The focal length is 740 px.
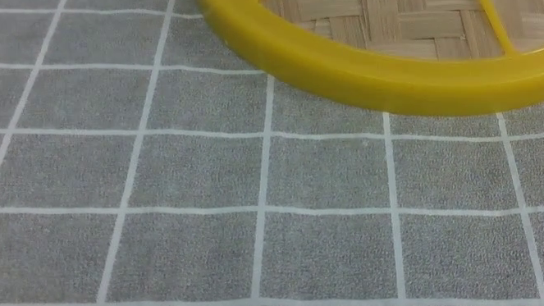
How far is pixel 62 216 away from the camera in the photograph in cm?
25.9

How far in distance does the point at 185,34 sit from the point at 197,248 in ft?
0.385

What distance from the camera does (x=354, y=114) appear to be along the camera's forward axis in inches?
11.64

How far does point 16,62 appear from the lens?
12.43 inches

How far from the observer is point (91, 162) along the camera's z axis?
0.276 m

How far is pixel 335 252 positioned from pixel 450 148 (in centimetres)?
6.9

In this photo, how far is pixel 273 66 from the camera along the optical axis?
30.7 cm

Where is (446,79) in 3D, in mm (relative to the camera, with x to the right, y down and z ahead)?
(69, -29, 288)

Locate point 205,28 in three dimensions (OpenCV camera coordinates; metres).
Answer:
(-0.029, -0.055, 0.334)

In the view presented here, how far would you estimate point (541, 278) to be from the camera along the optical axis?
0.239 metres

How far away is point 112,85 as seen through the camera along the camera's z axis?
0.306m

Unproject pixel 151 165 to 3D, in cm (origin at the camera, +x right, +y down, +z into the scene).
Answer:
(-4.3, 0.5, 27.6)

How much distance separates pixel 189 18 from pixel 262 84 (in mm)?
56

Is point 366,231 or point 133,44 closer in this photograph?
point 366,231

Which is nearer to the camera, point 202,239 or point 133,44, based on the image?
point 202,239

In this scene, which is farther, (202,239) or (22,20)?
(22,20)

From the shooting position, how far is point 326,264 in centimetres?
24.4

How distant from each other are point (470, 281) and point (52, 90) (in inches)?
6.95

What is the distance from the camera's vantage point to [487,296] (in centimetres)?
23.5

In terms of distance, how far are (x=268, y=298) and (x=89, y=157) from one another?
0.292ft

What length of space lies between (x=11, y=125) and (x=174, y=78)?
63mm
